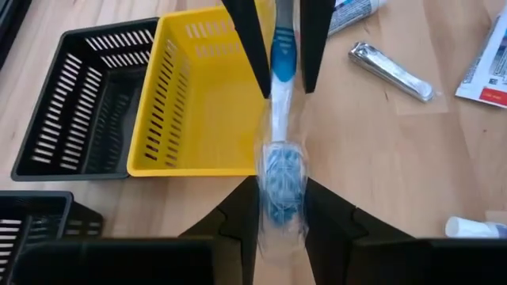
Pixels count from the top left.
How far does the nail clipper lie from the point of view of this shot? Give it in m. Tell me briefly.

Estimated at 0.223 m.

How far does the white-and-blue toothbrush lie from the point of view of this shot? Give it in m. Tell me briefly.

About 0.109 m.

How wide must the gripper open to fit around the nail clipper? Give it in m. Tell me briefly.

It's about 0.016 m across.

